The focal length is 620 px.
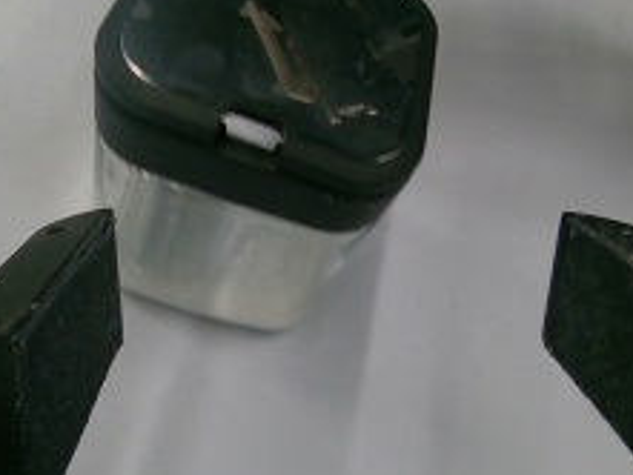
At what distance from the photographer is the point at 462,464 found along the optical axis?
19.7 cm

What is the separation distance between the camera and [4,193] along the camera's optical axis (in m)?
0.19

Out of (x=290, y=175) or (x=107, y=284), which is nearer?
(x=107, y=284)

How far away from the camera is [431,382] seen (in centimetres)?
20.8

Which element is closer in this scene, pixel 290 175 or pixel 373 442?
pixel 290 175

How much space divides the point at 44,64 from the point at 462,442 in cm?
19.7

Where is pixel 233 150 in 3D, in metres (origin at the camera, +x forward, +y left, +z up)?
(0.128, 0.017, 0.018)

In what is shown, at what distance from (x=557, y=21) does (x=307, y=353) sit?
0.24 m

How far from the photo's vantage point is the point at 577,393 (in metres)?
0.22

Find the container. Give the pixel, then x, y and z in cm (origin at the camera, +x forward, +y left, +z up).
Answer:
[262,81], at (13.2, 1.2, 3.3)

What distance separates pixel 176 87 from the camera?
0.13 meters

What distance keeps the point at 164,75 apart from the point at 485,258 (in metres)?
0.15

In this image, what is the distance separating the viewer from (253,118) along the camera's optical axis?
12.8 centimetres

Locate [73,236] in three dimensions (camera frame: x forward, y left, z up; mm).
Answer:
(90, 36, 0)

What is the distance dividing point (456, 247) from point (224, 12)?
13.5 cm

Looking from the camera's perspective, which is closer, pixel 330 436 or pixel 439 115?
pixel 330 436

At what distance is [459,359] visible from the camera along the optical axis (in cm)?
21.6

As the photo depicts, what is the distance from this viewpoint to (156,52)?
0.13 metres
